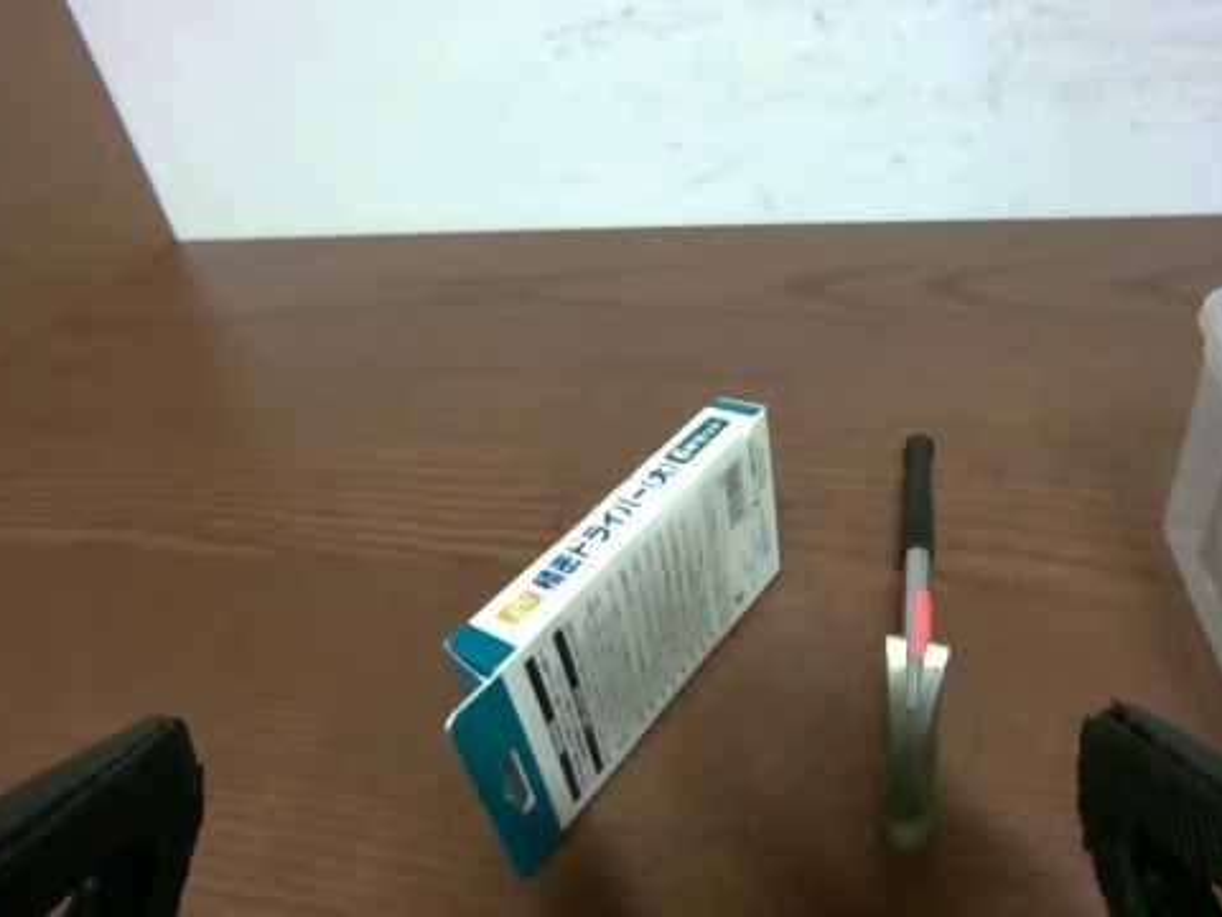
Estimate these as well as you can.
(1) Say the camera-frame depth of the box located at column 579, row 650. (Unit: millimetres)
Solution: 230 millimetres.
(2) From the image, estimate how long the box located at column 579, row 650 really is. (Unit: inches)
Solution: 6 inches.
